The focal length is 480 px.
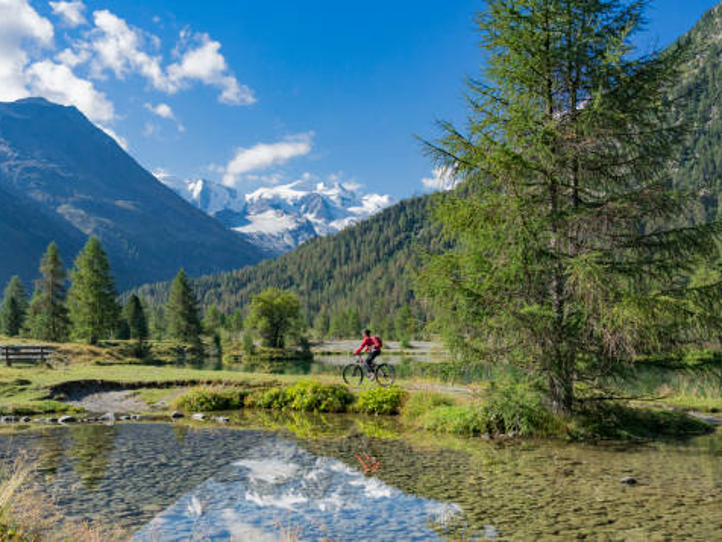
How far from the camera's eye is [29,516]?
809cm

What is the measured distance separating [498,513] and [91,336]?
6100 cm

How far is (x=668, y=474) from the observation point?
12.3 m

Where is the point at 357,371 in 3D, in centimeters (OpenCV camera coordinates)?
(-27, 563, 2712)

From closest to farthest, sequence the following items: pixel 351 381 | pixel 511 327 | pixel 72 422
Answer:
1. pixel 511 327
2. pixel 72 422
3. pixel 351 381

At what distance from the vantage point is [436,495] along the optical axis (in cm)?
1112

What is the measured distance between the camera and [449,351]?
15692 millimetres

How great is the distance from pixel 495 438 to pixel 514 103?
36.1 ft

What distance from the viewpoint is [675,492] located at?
10992mm

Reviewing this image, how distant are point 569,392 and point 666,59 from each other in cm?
1084

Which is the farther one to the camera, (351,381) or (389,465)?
(351,381)

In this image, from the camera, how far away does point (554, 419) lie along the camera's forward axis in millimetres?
15966

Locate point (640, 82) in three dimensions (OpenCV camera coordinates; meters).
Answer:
(8.69, -5.87, 15.79)

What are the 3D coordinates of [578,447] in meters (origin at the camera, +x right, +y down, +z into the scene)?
(6.41, 5.23, 14.85)

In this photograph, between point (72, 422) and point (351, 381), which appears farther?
point (351, 381)

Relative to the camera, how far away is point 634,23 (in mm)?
15474

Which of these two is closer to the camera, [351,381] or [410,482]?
[410,482]

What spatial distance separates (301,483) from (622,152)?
14.0m

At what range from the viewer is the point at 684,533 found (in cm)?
882

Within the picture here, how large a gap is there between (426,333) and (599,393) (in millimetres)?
6591

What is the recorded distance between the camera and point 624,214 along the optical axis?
15488 mm

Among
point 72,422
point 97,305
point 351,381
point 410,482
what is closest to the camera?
point 410,482

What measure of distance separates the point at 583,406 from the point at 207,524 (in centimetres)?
1261
